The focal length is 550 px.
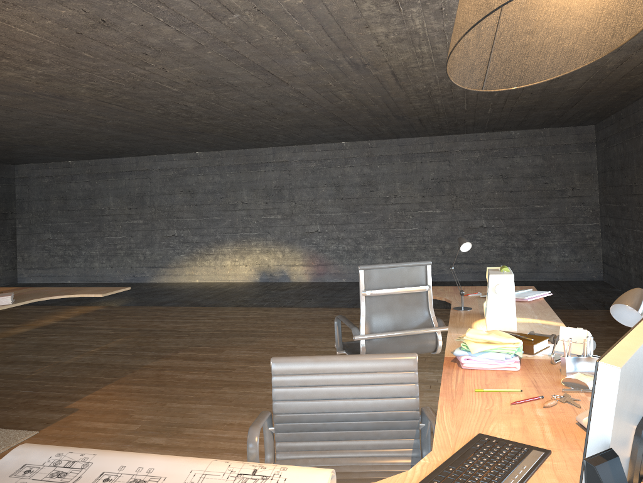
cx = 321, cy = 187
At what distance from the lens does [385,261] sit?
1014 cm

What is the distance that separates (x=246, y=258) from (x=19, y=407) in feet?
22.6

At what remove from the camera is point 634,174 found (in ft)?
23.8

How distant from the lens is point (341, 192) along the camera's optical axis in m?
10.4

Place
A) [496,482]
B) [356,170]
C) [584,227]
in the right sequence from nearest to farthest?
[496,482] → [584,227] → [356,170]

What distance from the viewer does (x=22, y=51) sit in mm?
3883

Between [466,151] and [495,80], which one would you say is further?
[466,151]

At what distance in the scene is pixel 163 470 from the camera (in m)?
1.30

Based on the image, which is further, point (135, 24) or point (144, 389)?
point (144, 389)

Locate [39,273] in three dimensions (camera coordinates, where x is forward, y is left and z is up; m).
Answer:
(12.02, 6.12, -1.87)

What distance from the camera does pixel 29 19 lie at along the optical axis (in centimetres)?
327

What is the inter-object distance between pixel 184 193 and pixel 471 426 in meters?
10.2

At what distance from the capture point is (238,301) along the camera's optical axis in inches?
338

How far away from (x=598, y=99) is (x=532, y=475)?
653 cm

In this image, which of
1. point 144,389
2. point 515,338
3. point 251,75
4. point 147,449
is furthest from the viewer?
point 251,75

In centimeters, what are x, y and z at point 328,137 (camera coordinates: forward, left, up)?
(952, -11, 86)

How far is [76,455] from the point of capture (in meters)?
1.39

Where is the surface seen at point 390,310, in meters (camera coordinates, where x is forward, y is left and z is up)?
(3.13, -0.39, -0.70)

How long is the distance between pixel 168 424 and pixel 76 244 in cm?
929

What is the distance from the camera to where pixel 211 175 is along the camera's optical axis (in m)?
11.0

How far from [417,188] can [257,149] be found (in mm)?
3196

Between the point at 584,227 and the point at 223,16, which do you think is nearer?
the point at 223,16

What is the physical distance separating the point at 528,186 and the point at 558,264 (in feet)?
4.61
